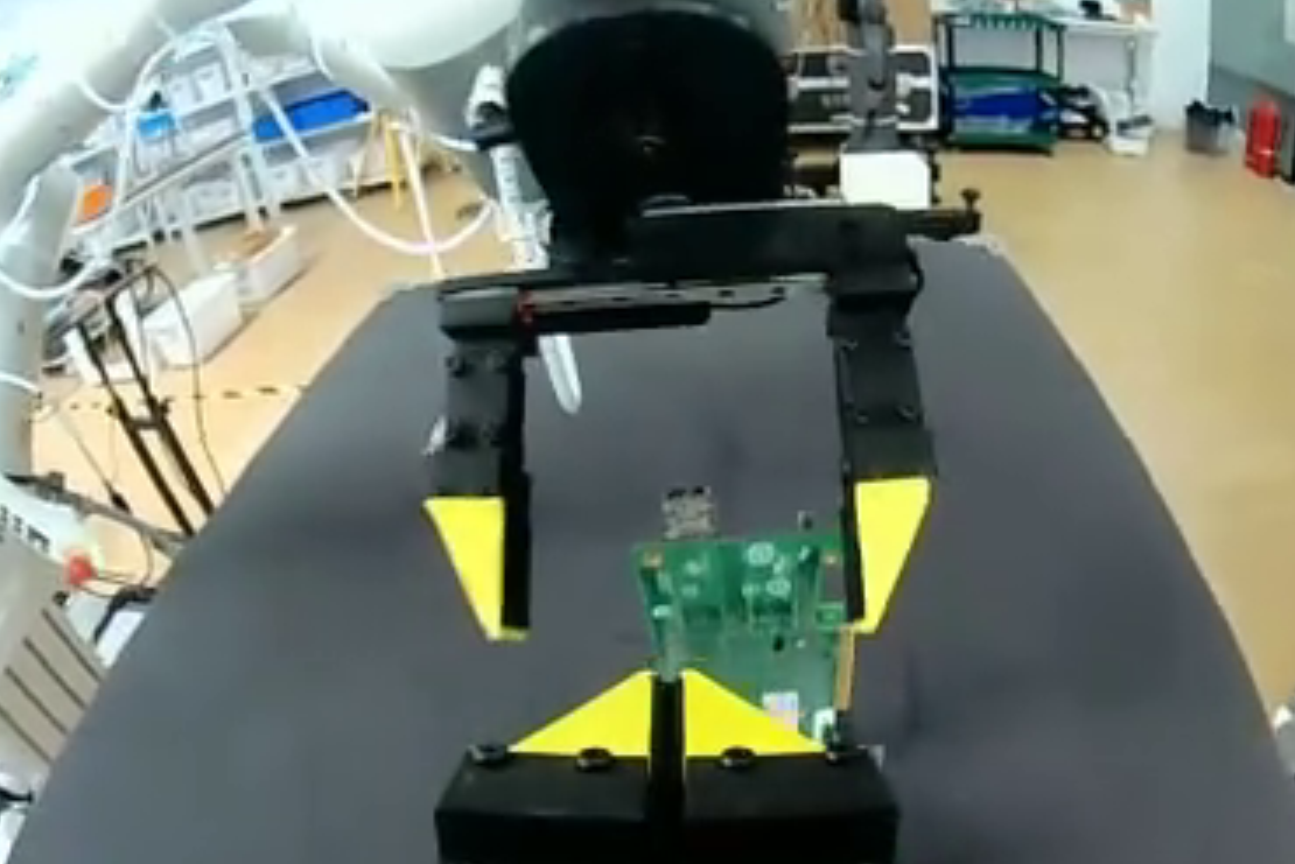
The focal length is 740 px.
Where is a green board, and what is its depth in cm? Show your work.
Pixel: (747, 610)
Edge pixels: (652, 636), (845, 636)
Size in the image = 845 - 652 = 193 px
Actual size ~ 6.5 cm
Distance = focal length * actual size / size in the image = 740 * 6.5 / 193 = 24.9 cm
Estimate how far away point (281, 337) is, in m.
2.65
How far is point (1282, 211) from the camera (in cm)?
263.1
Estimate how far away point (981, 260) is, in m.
0.69
